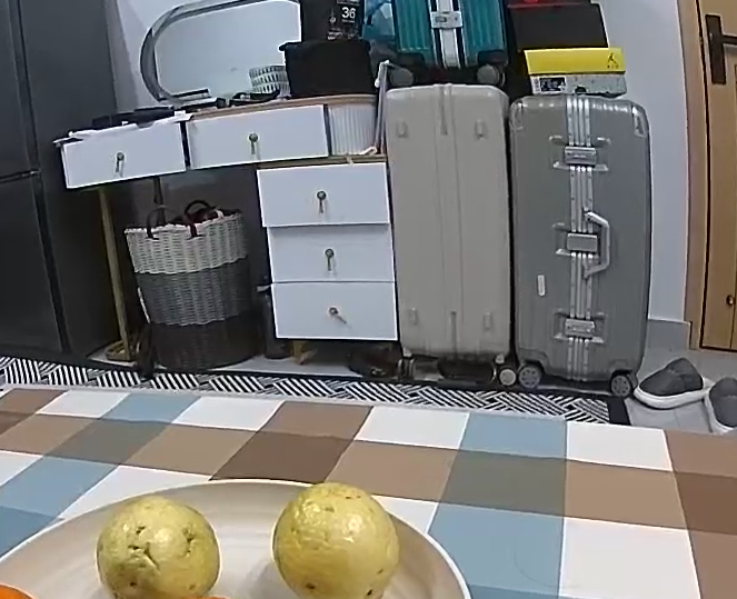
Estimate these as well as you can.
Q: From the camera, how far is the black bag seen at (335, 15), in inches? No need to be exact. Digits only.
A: 70
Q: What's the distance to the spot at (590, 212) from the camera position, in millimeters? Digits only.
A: 1627
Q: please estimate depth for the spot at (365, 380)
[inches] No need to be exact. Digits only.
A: 75
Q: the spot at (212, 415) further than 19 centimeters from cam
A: Yes.
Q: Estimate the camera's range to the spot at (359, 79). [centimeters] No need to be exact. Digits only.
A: 181
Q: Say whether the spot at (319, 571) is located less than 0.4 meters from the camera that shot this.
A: Yes.
